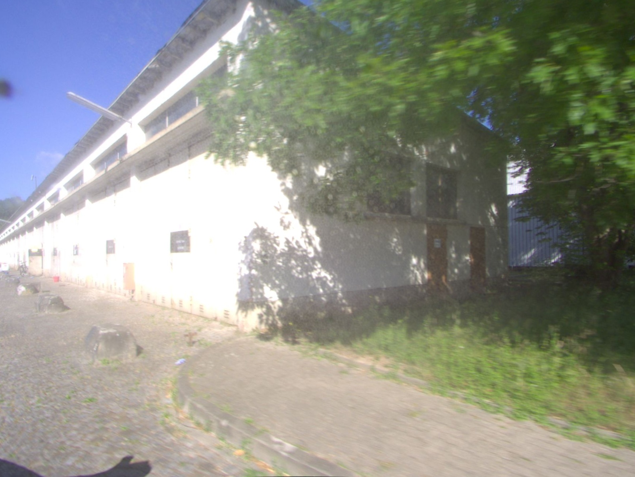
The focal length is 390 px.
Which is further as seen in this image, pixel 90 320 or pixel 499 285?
pixel 499 285

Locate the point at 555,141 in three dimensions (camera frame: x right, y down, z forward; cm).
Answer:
(181, -71, 308)

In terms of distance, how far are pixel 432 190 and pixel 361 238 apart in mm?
4712

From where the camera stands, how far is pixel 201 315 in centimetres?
804

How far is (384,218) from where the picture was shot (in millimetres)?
8606

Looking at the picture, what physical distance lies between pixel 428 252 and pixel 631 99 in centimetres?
728

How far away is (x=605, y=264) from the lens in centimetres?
990

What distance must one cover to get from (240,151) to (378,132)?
1.82 m

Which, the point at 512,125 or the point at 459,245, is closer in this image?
the point at 512,125

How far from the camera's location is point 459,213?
36.4ft

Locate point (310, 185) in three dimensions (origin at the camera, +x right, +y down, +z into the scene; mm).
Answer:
(-69, -536, 4119)

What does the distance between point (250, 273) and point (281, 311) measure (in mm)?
865

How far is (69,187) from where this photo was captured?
19652mm

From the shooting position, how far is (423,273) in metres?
9.60

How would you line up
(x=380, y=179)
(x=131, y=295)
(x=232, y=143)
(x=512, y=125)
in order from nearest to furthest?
(x=512, y=125)
(x=232, y=143)
(x=380, y=179)
(x=131, y=295)

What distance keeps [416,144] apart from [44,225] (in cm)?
3036

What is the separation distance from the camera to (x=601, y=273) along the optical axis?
1027 cm

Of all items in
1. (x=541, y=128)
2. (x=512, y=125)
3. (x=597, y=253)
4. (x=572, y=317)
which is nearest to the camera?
(x=541, y=128)

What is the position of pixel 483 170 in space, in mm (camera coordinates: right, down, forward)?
(4920, -1939, 11875)

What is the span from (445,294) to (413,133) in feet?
26.3

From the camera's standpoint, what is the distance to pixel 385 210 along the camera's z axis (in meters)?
8.88

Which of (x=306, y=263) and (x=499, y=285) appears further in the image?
(x=499, y=285)

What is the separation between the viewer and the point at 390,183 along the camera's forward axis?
4493 mm
